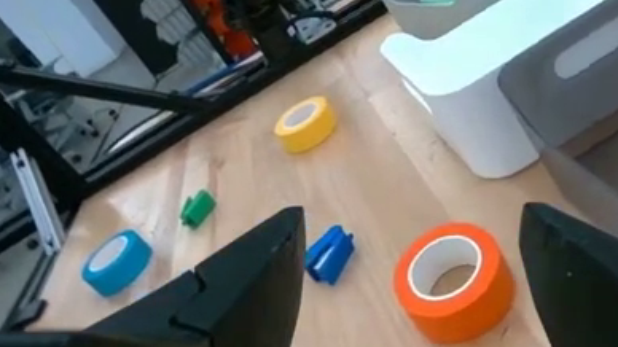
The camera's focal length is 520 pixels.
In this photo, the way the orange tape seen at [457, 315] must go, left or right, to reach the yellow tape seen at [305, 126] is left.
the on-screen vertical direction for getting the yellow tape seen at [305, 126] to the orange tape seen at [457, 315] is down
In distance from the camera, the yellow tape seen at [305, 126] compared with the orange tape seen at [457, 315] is farther.
